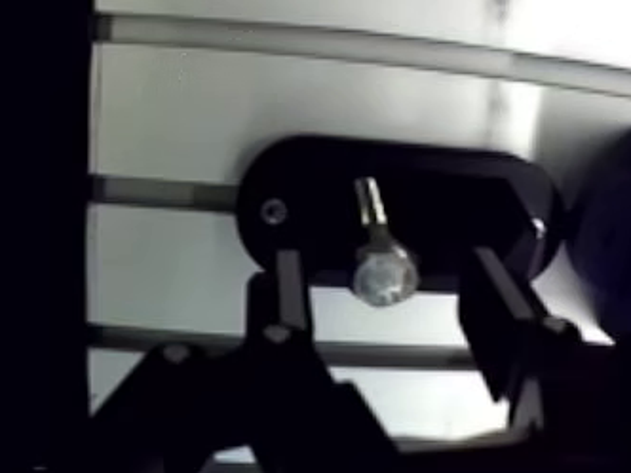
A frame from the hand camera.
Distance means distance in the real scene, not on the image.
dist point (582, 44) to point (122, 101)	0.146 m
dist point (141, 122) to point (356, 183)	0.066 m
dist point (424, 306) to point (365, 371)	0.030 m
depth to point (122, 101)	0.210 m
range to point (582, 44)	0.219 m
